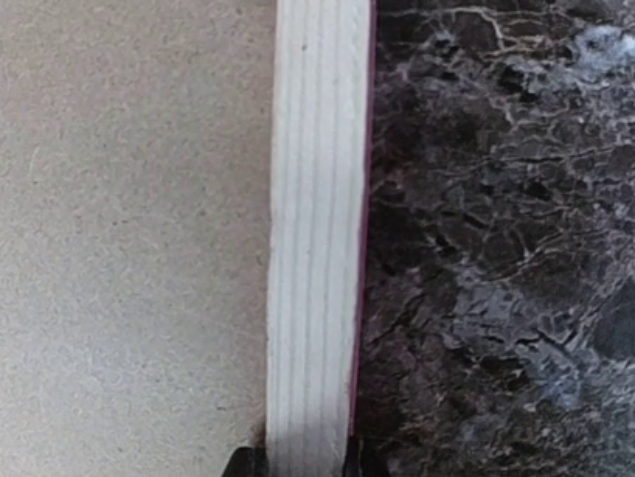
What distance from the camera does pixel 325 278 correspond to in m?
0.084

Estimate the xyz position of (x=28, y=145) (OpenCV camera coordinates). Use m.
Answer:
(-0.063, -0.019, 0.102)

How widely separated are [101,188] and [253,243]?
34 millimetres

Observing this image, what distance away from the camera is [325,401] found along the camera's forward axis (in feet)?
0.283

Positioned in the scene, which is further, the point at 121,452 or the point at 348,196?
the point at 121,452

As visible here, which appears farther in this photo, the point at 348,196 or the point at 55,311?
the point at 55,311

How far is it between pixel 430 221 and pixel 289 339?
35mm

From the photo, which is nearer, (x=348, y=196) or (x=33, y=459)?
(x=348, y=196)

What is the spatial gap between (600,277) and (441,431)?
45mm

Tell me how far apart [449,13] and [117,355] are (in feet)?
0.321

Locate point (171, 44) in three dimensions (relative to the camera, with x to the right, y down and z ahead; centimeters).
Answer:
(-2.8, -3.7, 9.5)

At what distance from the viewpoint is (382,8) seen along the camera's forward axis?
9.3 centimetres

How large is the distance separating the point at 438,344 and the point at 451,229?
2.3 cm

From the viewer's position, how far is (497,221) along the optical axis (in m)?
0.097

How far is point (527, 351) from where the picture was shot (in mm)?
100

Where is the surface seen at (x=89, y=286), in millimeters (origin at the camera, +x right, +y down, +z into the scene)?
(-49, 11, 107)

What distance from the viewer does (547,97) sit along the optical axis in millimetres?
91

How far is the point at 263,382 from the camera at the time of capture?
0.347 feet

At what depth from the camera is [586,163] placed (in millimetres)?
92

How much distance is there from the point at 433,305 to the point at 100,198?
0.070 m

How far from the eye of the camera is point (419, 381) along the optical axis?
104 mm
